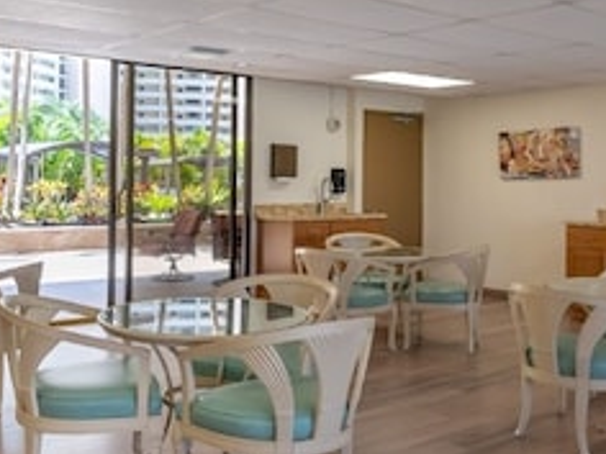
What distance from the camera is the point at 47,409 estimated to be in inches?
128

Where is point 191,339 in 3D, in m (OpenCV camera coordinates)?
(-0.45, 0.45, 3.21)

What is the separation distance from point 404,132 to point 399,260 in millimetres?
4063

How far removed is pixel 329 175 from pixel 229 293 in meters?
4.15

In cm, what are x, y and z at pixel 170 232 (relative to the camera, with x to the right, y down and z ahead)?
(-135, 4, 806)

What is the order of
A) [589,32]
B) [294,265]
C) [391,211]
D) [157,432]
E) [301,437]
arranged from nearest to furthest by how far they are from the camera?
[301,437] → [157,432] → [589,32] → [294,265] → [391,211]

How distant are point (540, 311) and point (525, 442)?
0.69 m

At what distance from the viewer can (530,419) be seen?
4624 mm

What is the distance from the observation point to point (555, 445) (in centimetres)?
417

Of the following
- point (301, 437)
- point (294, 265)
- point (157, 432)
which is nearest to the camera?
point (301, 437)

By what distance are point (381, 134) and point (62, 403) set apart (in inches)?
277

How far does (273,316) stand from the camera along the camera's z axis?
3.92 meters

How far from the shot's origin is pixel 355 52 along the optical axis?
6.54 meters

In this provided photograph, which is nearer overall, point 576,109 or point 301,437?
point 301,437

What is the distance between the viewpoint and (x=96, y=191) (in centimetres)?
766

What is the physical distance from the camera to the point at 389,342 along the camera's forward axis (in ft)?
21.9

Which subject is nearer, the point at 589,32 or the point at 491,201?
the point at 589,32

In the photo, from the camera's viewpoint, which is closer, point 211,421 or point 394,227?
point 211,421

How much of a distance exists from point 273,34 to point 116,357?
2911 mm

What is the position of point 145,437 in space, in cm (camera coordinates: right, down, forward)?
(-84, 111, 424)

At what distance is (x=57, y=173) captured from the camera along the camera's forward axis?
24.9 feet

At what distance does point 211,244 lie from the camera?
27.6 feet

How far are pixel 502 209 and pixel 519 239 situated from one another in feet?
1.42
